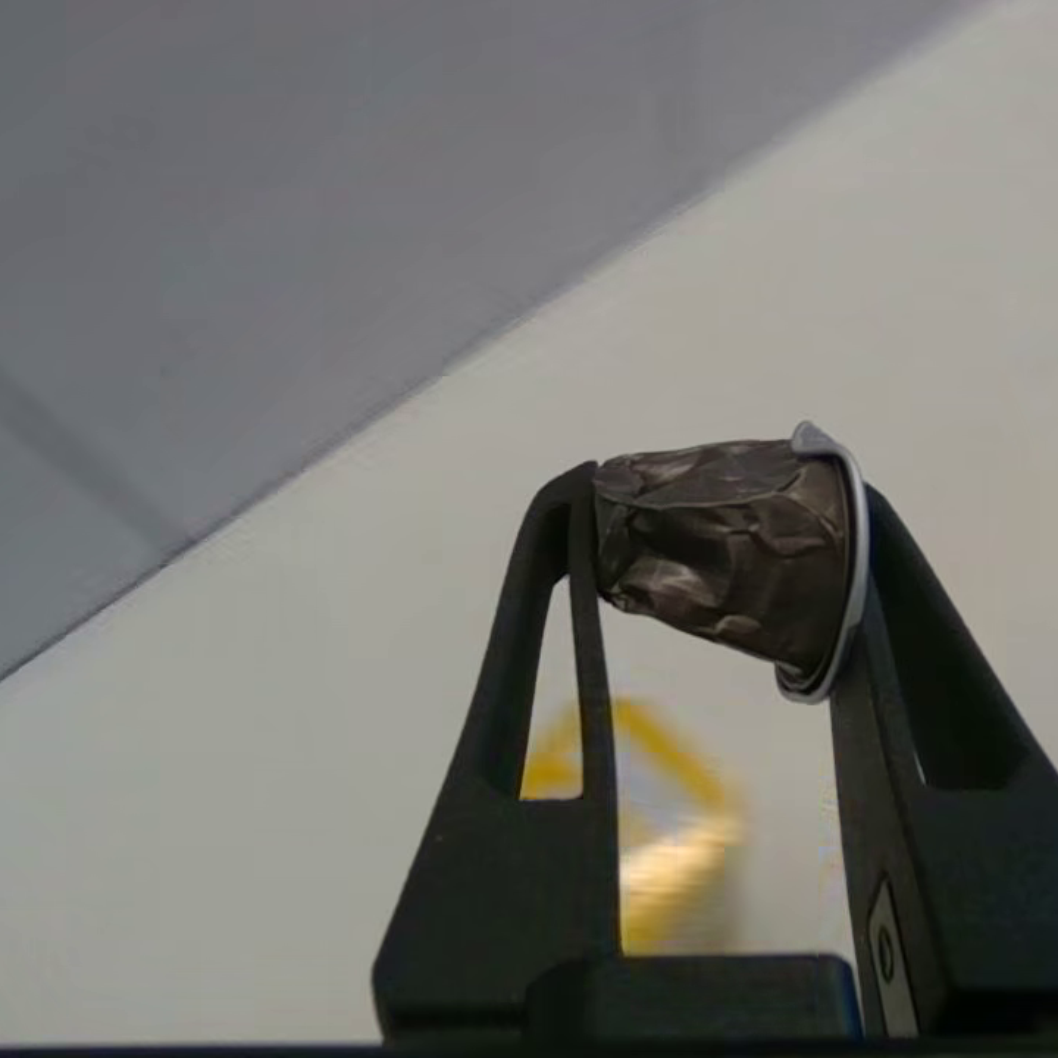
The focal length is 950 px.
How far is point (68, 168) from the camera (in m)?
0.402
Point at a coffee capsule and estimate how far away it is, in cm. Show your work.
Location: (732, 556)
Edges: (599, 574), (867, 560)
Size in the image = √((867 - 599)² + (574 - 560)²) = 268 px
Actual size ≈ 3.0 cm
Distance from the camera = focal length × actual size / size in the image = 950 × 3.0 / 268 = 10.6 cm
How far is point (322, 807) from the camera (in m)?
0.499
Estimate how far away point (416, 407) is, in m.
0.620
